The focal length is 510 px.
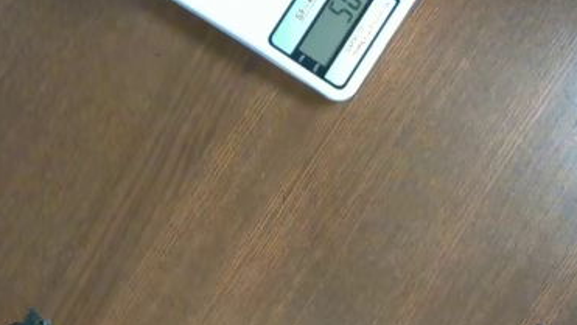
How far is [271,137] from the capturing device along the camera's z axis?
327 mm

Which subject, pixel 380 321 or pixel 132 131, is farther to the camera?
pixel 132 131

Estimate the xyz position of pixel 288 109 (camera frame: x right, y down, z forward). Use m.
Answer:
(0.000, -0.034, 0.328)

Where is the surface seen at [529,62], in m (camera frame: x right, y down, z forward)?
(0.154, -0.063, 0.321)

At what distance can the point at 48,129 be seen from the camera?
337mm

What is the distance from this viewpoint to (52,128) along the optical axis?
0.337 metres

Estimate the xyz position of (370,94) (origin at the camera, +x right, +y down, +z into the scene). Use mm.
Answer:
(53, -44, 326)

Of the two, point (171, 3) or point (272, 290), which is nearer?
point (272, 290)

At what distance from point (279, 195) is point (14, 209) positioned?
17.6cm

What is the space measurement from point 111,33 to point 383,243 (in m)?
0.226

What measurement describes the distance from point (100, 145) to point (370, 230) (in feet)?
0.607

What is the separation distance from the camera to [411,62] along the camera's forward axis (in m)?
0.326

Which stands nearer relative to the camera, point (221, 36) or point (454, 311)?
point (454, 311)

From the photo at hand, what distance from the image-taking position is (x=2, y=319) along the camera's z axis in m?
0.328

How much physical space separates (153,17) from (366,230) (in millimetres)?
198

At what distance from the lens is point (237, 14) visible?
312mm

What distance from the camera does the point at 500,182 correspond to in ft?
1.037

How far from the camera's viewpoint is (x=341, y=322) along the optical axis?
314mm

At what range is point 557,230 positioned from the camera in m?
0.311

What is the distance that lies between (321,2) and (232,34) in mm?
58

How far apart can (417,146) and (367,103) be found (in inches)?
1.66
